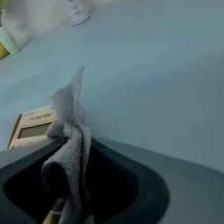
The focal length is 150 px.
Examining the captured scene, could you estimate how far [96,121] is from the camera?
0.522ft

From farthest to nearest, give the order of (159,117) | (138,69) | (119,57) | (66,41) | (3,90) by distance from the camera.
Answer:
(66,41) → (3,90) → (119,57) → (138,69) → (159,117)

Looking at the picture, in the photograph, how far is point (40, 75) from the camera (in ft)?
0.886

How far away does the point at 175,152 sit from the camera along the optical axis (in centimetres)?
11.9

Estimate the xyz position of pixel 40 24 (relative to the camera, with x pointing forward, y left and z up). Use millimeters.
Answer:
(504, 307, 369)

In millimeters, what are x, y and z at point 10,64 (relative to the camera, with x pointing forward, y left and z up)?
(403, 344, 145)

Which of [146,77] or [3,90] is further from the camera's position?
[3,90]

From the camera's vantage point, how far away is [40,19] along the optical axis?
484 millimetres

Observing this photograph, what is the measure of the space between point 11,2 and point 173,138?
28.41 inches

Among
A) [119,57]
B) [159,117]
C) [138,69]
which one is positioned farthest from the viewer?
[119,57]

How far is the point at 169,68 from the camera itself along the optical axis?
17.4 cm

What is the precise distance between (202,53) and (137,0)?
0.354 metres

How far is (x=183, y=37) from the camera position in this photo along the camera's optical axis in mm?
200

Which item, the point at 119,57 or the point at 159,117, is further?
the point at 119,57

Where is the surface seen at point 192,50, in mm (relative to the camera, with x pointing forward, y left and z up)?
(179, -111, 75)

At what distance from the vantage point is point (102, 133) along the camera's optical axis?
14.9 cm

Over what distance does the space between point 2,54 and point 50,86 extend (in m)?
0.517

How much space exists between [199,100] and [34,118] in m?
0.180

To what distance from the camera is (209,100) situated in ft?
0.437

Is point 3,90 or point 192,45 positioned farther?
point 3,90

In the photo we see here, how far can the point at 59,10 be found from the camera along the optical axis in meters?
0.468

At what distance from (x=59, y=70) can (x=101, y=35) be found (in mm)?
128

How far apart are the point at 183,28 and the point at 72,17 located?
14.89 inches
